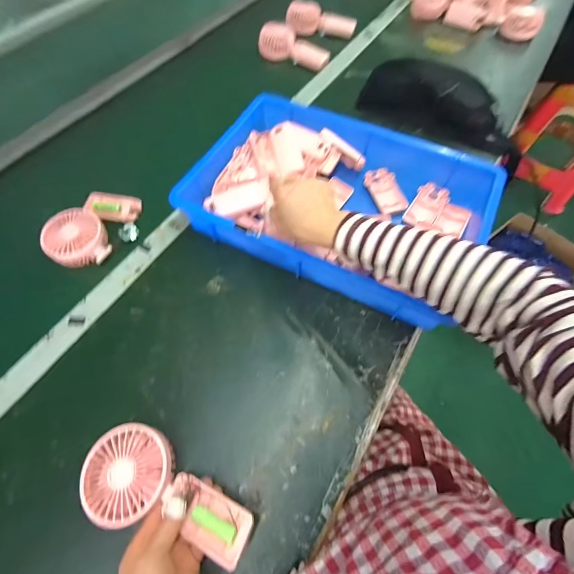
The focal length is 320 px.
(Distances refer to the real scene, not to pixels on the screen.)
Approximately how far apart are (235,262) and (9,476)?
1.229 ft

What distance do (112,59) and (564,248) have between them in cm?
176.9

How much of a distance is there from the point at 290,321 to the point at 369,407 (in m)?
0.154

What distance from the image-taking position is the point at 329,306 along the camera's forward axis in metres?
0.472

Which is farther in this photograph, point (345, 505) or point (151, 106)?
point (151, 106)

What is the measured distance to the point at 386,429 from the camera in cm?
50.3

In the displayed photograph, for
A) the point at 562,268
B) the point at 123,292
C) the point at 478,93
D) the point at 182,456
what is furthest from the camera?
the point at 562,268

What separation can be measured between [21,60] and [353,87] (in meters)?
1.066

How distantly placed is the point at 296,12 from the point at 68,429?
3.373 ft

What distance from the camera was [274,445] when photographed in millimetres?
385

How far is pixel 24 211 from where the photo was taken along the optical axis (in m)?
0.741

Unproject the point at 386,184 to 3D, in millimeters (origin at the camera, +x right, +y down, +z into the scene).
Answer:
(176, -181, 562)

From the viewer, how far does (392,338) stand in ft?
1.474

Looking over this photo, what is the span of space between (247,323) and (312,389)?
129 millimetres

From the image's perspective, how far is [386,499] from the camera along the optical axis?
0.367m

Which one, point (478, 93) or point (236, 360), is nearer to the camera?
point (236, 360)

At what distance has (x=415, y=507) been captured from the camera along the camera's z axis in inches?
10.56

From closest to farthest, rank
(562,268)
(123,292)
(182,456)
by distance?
(182,456), (123,292), (562,268)

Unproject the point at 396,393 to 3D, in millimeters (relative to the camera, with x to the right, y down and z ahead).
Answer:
(196, 191, 572)

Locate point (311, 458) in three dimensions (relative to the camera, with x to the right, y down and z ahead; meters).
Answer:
(0.029, 0.204, 0.379)

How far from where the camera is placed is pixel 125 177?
773 mm

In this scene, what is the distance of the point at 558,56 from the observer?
1212mm

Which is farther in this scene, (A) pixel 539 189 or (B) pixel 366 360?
(A) pixel 539 189
